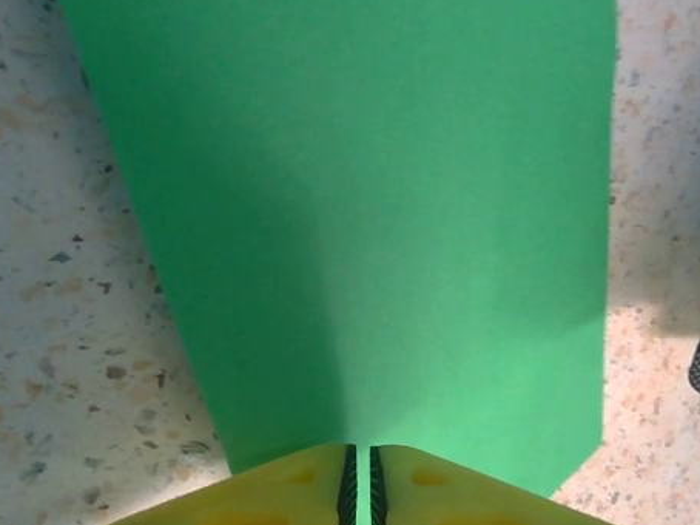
Question: How much farther into the scene does the point at (450, 428) lie than the point at (339, 118)?
Answer: It's 0.036 m deeper.

Question: How much farther into the scene does the point at (642, 315) lie than the point at (39, 391)?
Answer: It's 0.069 m deeper.

Question: How much farther into the scene does the point at (572, 348) lie than the green sheet at (341, 144)?
Answer: It's 0.048 m deeper.

Question: So how far away from us is the point at (696, 363) in this picture?
Answer: Its depth is about 0.148 m.

Question: please estimate depth for the point at (323, 465)
Answer: It's roughly 0.080 m from the lens.

Question: Straight-line distance, the point at (642, 315) to the green sheet at (341, 144)?
Answer: My estimate is 0.101 m.

Question: If you measured straight from the point at (696, 363) to the point at (572, 348) with a ruler, what would you get?
Answer: Roughly 0.035 m.

